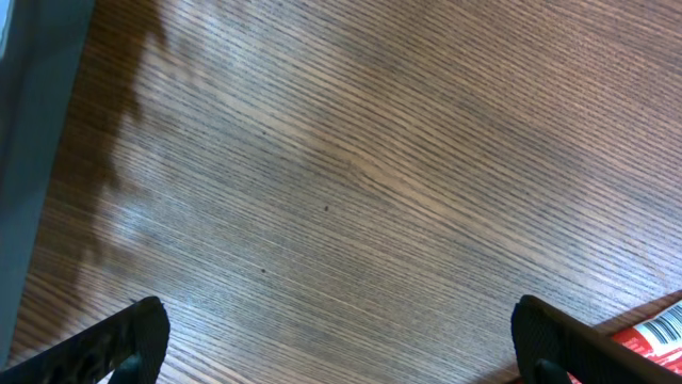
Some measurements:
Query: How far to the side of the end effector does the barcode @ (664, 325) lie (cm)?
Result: Right by 14.8cm.
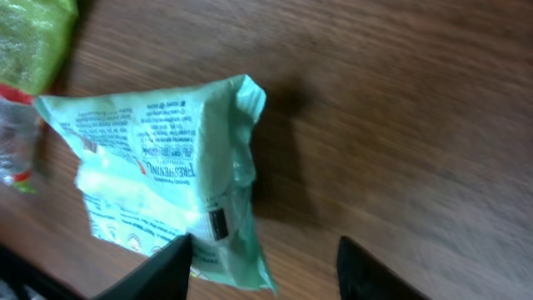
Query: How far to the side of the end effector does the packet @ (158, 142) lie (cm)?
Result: Left by 3.1cm.
